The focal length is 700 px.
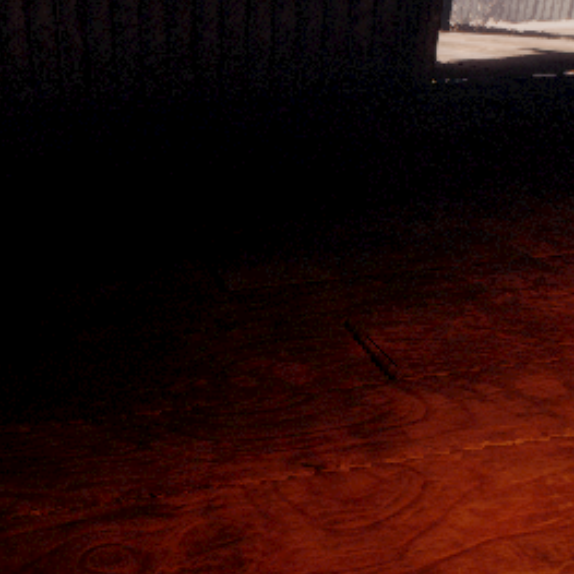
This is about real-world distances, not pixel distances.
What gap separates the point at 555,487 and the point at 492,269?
0.86 meters

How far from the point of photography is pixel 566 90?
14.5ft

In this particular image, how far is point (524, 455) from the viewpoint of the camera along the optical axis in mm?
1145

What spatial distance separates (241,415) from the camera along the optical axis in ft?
3.90

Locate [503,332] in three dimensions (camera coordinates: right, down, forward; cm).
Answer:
(42, 10, 153)

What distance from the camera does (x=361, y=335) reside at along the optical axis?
4.90 feet

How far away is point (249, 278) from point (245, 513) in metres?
0.86

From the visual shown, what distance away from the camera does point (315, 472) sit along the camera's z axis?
106 cm

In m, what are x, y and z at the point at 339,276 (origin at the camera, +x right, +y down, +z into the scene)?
(0.11, -0.02, 1.79)

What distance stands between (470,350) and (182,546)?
766 millimetres

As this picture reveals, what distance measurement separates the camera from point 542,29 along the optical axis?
8523mm

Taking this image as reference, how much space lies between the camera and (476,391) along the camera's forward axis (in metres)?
1.31

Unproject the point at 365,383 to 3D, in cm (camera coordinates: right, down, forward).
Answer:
(13, 18, 132)

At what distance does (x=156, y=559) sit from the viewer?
87 cm

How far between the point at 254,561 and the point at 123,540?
18cm

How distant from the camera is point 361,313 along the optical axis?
1.59 meters
